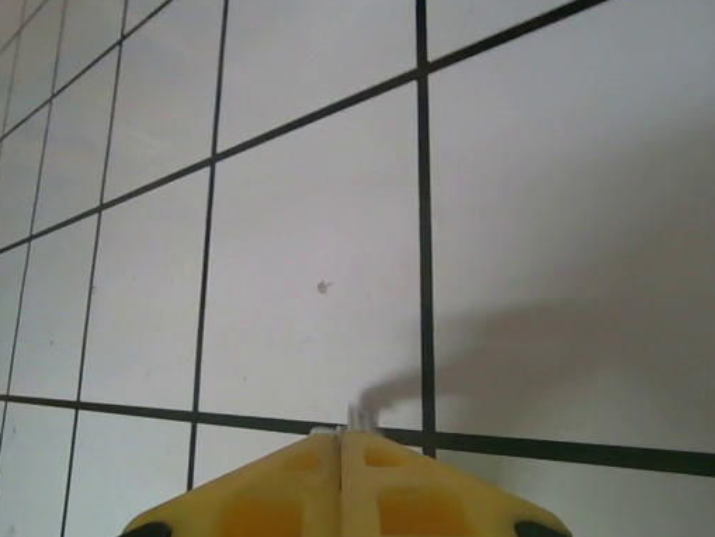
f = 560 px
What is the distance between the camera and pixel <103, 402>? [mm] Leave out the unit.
246

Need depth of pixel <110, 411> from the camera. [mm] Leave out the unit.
241

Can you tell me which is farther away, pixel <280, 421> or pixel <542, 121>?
pixel <280, 421>

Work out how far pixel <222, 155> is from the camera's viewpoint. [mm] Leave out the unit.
217

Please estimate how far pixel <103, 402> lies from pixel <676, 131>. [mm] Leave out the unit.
240

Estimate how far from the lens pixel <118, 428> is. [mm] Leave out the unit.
233

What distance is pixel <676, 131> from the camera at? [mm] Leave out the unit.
113

